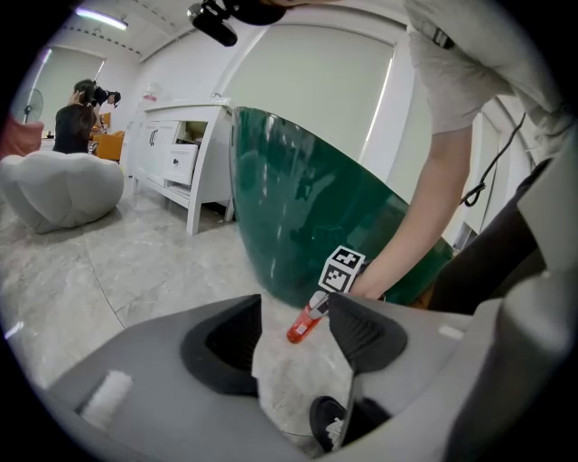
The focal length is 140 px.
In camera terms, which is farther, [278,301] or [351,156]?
[351,156]

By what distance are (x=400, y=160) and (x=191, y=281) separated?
1605 millimetres

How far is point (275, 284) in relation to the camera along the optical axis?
1.611 ft

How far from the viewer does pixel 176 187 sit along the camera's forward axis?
0.675m

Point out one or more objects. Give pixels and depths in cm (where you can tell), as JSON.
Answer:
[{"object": "grey beanbag", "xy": [59, 186]}, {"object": "white cabinet", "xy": [184, 150], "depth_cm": 57.0}, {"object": "bottle", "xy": [305, 325], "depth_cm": 34.1}]

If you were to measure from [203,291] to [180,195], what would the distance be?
0.590 m

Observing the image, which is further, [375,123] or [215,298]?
[375,123]

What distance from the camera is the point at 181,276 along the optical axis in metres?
0.449

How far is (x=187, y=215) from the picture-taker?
0.879 m

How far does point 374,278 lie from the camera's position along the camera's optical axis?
0.225 meters

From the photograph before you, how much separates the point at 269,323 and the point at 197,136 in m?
1.297

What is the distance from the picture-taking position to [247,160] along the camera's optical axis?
0.333m

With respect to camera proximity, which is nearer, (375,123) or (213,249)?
(213,249)

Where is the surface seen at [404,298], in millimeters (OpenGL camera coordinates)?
(496, -304, -456)

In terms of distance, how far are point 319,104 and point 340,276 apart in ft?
4.375

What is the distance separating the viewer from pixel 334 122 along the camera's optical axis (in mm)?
926

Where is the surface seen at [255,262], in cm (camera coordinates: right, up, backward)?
(-13.1, -12.2, -48.5)

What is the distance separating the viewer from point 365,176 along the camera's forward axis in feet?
0.935
